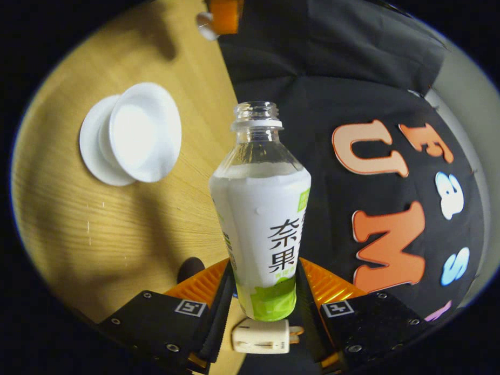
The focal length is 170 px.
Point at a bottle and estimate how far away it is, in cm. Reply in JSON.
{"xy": [261, 178], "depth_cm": 7.5}
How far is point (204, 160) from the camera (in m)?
0.348
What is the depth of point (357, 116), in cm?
64.7
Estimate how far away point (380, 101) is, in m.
0.674
